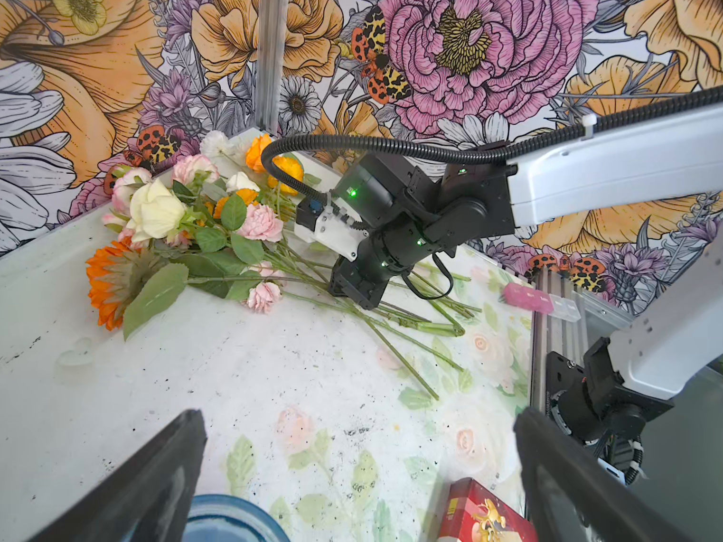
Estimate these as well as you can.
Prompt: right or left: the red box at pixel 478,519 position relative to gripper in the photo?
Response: Right

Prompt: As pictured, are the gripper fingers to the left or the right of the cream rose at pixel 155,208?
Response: Right

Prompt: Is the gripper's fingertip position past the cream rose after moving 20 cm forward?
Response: No

